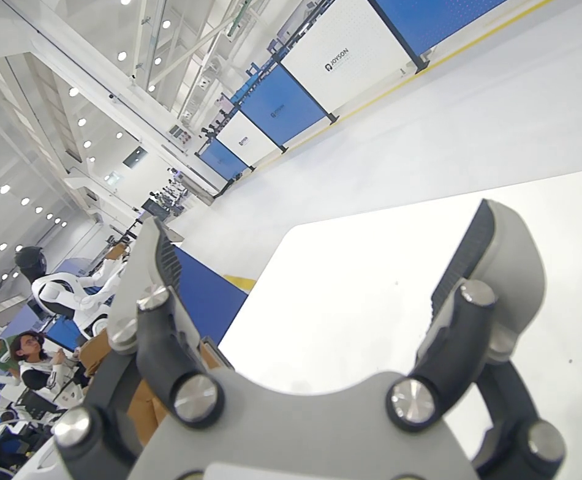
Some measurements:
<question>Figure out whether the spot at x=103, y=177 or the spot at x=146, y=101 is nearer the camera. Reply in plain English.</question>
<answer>Should be the spot at x=146, y=101.</answer>
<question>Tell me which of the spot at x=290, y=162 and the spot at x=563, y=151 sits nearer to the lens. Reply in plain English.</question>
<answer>The spot at x=563, y=151 is nearer.</answer>
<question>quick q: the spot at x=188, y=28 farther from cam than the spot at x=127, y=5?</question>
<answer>yes</answer>
